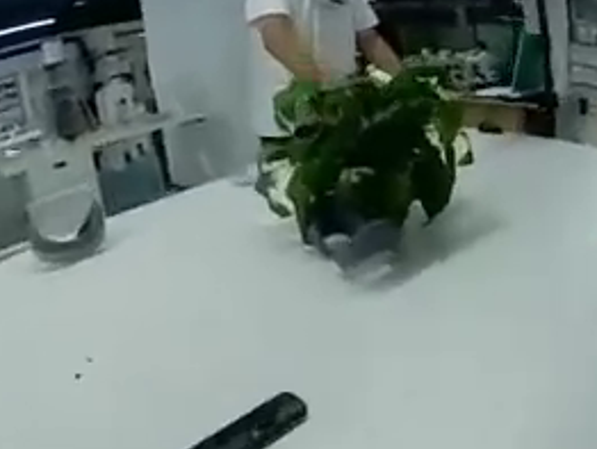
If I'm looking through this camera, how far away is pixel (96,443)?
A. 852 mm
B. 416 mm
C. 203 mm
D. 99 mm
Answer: B
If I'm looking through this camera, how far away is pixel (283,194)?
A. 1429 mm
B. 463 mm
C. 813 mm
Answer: C
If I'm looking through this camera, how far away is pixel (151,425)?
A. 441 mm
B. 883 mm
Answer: A
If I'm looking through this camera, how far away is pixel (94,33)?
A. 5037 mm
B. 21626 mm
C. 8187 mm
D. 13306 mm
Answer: A
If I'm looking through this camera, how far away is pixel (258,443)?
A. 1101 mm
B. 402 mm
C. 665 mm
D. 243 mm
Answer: B
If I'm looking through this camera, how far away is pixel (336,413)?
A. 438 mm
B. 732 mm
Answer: A
